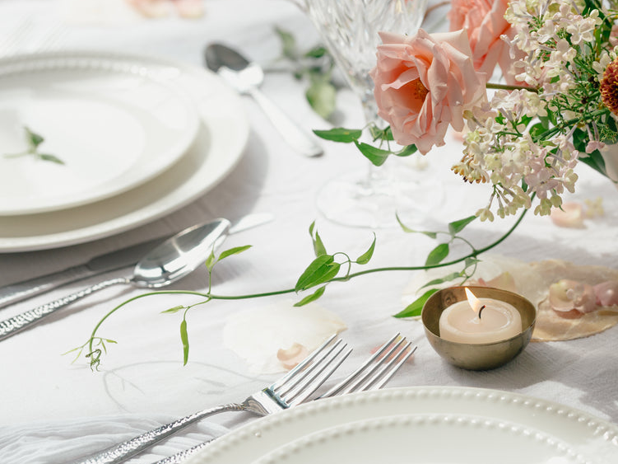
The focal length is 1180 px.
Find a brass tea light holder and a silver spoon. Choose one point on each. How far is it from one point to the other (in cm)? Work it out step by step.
Brass tea light holder: at (481, 349), depth ≈ 57.1 cm
Silver spoon: at (249, 86), depth ≈ 92.2 cm
Gap across the image ≈ 24.1 cm
Depth gap = 92.2 − 57.1 = 35.1 cm
Straight-line distance = √(gap across the image² + depth gap²) = √(24.1² + 35.1²) = 42.6 cm
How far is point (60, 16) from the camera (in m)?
1.091
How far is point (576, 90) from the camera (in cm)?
57.5
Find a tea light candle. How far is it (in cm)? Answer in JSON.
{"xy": [480, 321], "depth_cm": 58.3}
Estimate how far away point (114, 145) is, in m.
0.781
